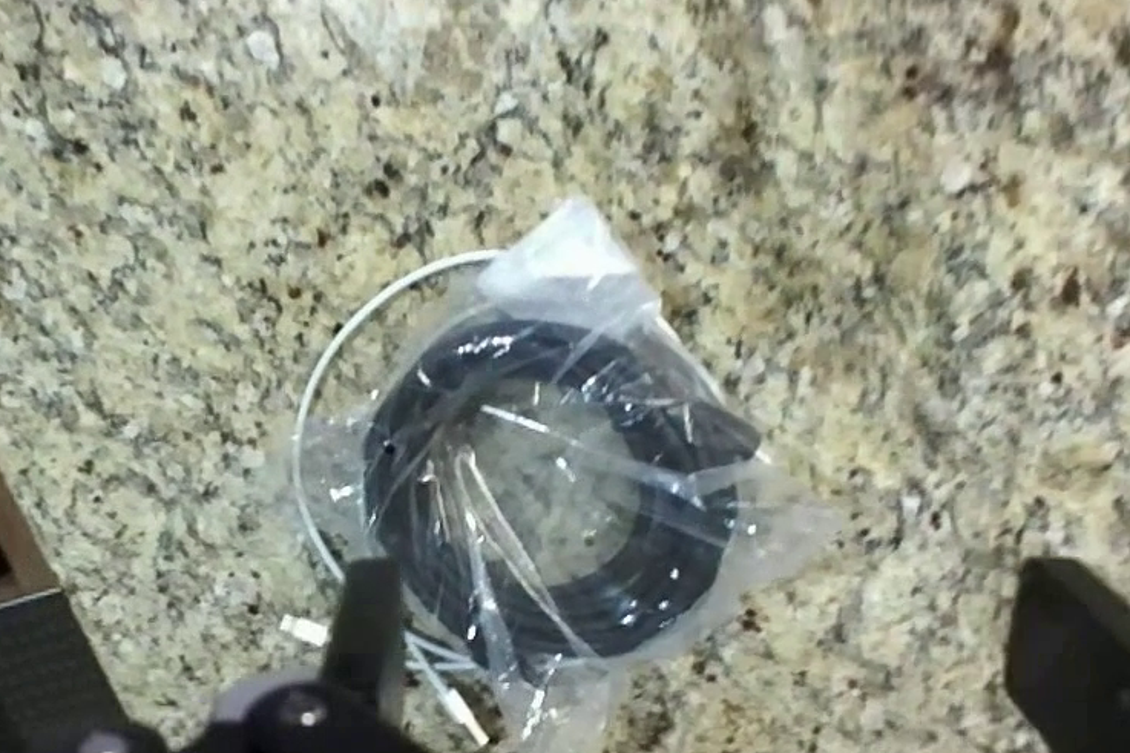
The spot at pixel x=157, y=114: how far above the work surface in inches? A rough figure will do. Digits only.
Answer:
0
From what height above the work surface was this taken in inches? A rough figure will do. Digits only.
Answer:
15
